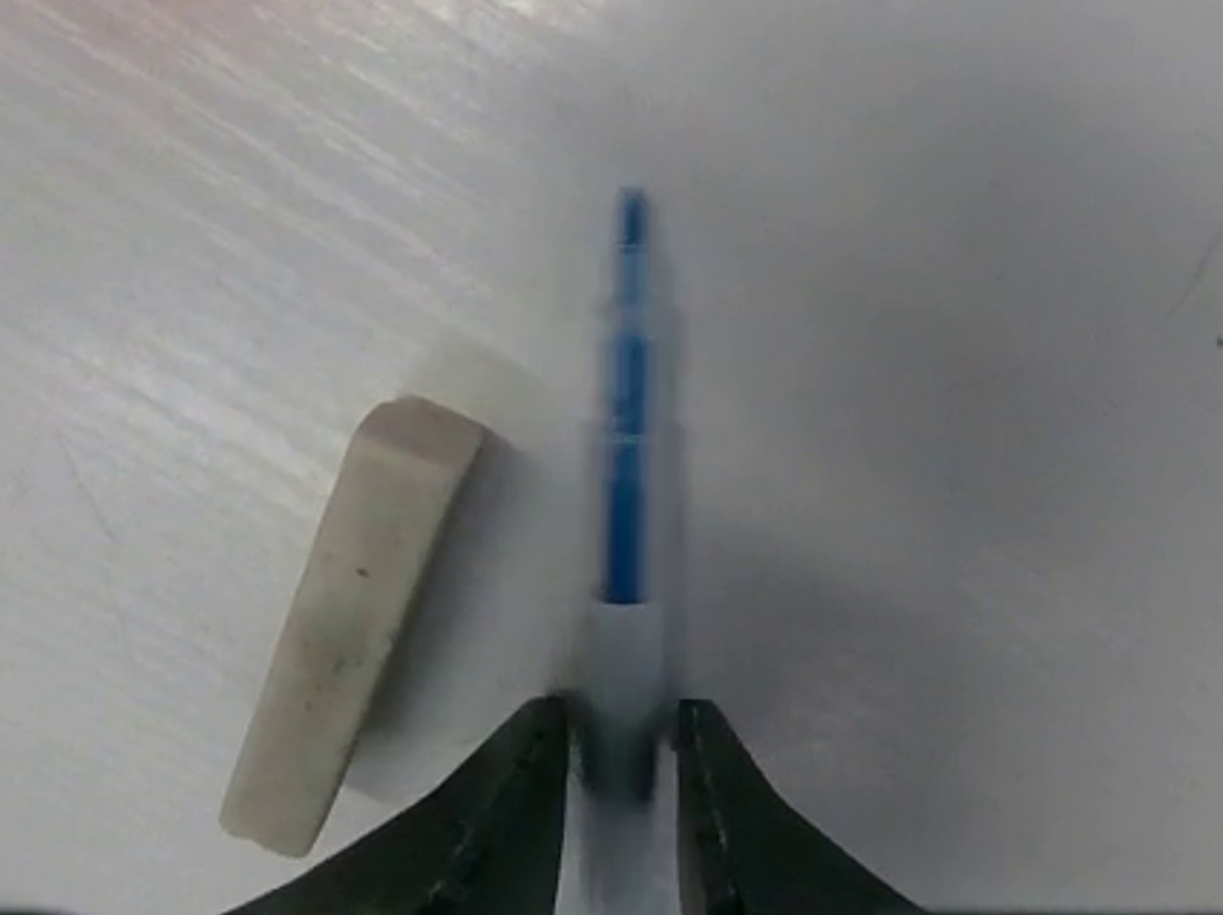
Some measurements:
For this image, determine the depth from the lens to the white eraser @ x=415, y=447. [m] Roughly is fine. 0.12
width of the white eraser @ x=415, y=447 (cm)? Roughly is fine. 1
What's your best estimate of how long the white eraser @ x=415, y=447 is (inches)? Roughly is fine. 2
